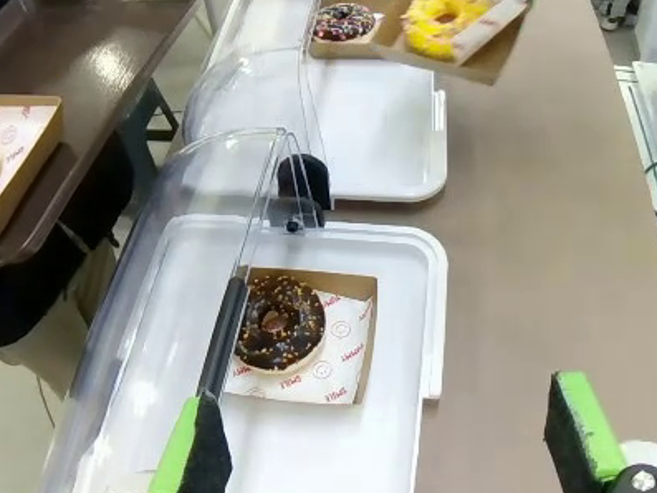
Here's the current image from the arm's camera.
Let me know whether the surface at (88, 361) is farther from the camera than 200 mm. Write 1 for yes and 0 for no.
1
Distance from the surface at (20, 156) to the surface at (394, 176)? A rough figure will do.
Straight line: 394 mm.
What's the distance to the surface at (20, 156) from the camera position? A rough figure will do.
Maybe 399 mm.
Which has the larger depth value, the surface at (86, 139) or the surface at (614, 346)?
The surface at (614, 346), I'd say.
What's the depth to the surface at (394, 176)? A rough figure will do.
Looks like 655 mm.
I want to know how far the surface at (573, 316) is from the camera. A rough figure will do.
About 550 mm from the camera.
